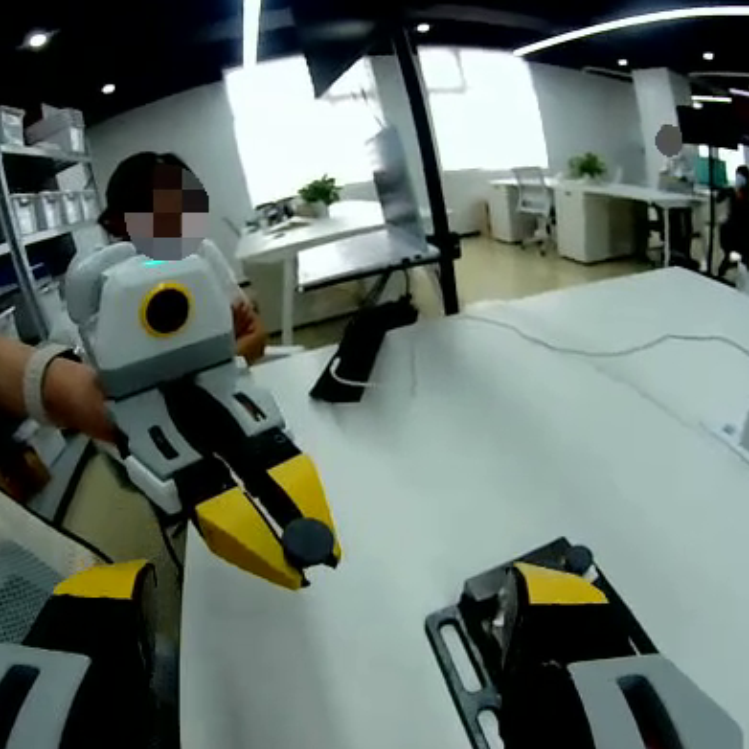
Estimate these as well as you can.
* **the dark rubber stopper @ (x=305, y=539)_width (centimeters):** 1.8
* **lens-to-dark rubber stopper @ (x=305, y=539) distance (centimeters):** 13.4
